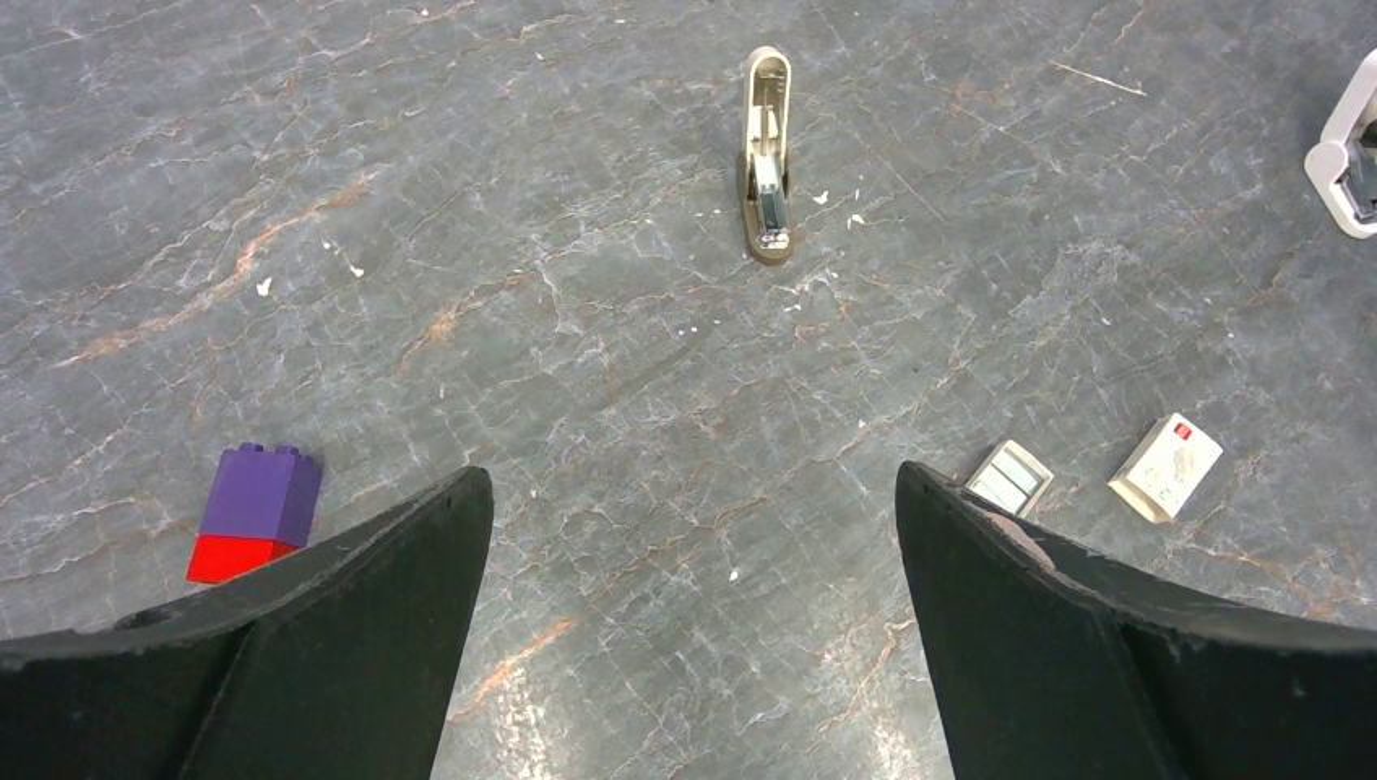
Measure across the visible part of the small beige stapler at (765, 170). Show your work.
Physical span: about 11.2 cm
Opposite edges: (764, 46), (766, 262)
Span in the image = sqrt((766 - 764)^2 + (262 - 46)^2) = 216 px
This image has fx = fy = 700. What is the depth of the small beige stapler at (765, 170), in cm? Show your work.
Distance from the camera = focal length * physical span / span in the image = 700 * 11.2 / 216 = 36.3 cm
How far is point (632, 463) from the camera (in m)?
0.357
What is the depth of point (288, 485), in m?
0.307
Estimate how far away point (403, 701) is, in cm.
10.4
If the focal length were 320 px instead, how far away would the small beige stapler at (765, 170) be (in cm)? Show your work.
Distance from the camera = focal length * physical span / span in the image = 320 * 11.2 / 216 = 16.6 cm
